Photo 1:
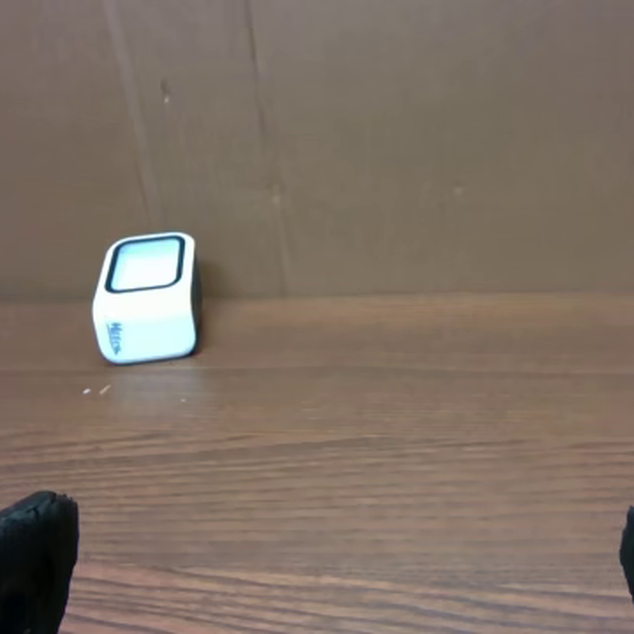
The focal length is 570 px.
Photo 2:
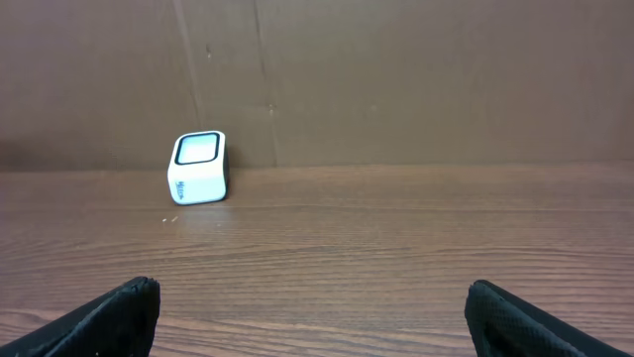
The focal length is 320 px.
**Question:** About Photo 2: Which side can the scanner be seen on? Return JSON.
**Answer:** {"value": "left"}

